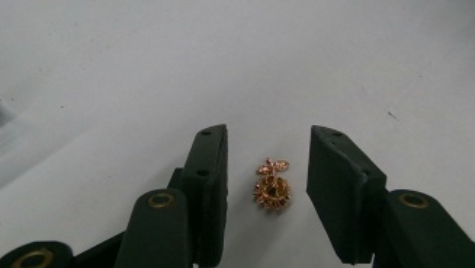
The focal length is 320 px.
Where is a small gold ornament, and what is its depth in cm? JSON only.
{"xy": [270, 187], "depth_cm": 12.4}
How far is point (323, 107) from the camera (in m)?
0.145
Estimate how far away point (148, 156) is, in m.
0.127
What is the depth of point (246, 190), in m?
0.125
